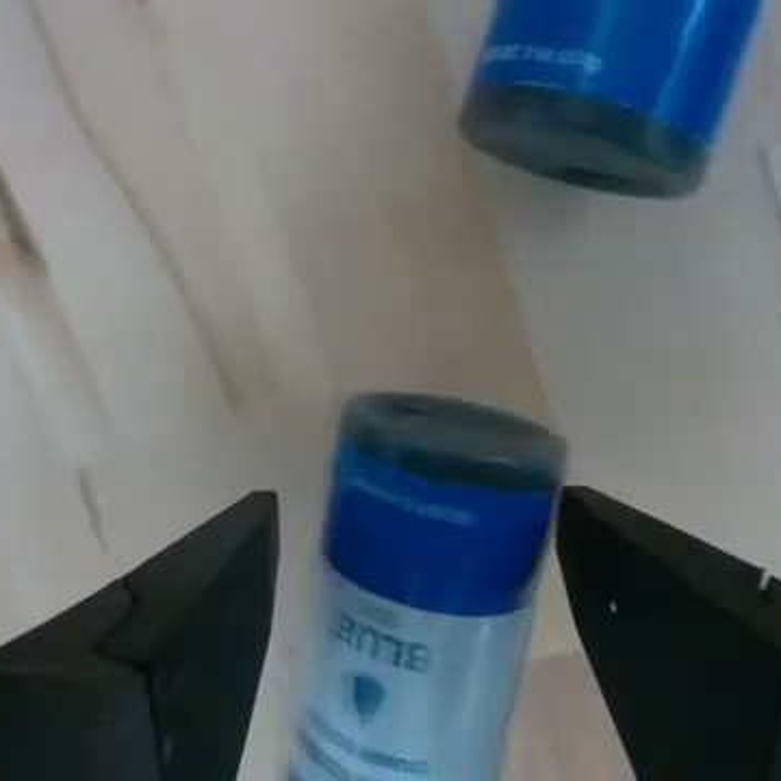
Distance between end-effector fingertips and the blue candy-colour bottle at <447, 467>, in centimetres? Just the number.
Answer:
2.5
